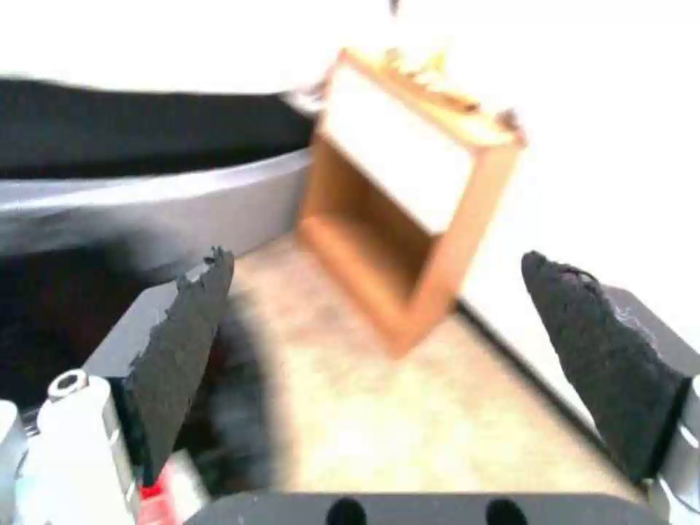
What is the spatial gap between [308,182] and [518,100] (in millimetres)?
564

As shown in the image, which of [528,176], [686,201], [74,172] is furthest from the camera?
[528,176]

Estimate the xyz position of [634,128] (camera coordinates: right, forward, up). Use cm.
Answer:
(61.5, 76.0, 21.9)

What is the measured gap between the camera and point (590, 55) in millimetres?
783

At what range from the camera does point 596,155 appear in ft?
2.66

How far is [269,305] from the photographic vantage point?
0.84 m

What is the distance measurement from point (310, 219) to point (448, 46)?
52.4 cm

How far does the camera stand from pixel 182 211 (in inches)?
27.78

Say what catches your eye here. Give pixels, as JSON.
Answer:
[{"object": "wooden nightstand", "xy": [408, 219]}]

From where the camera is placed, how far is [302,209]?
3.224 feet

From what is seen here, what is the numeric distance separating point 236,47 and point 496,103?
2.169 feet

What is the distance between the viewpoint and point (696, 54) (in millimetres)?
682

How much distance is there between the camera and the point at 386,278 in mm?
950

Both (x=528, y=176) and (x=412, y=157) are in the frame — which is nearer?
(x=412, y=157)

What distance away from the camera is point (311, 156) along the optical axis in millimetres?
989

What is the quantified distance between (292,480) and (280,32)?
0.61 meters

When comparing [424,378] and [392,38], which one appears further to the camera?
[392,38]

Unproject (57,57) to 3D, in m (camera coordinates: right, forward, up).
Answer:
(-0.421, 0.500, 0.220)
